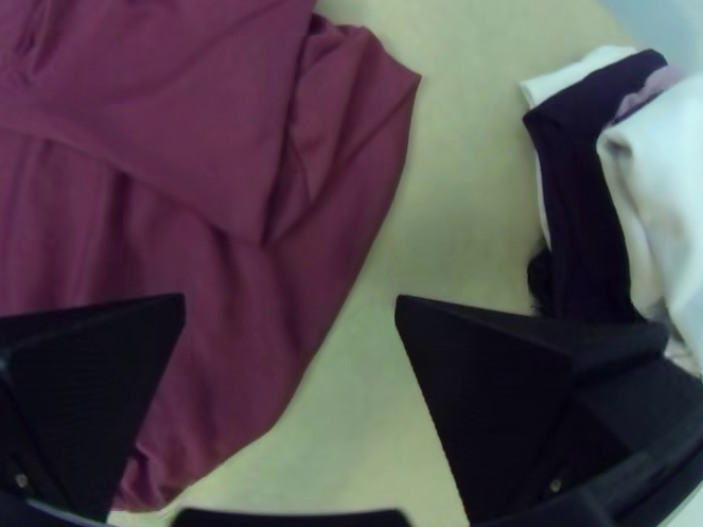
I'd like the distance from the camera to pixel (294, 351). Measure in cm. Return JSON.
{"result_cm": 19.3}
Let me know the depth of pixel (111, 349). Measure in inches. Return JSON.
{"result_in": 2.5}
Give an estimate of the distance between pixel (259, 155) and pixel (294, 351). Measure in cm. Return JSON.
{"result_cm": 10.4}
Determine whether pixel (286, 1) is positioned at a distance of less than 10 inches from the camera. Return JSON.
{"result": true}
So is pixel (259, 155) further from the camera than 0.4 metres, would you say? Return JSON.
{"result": false}
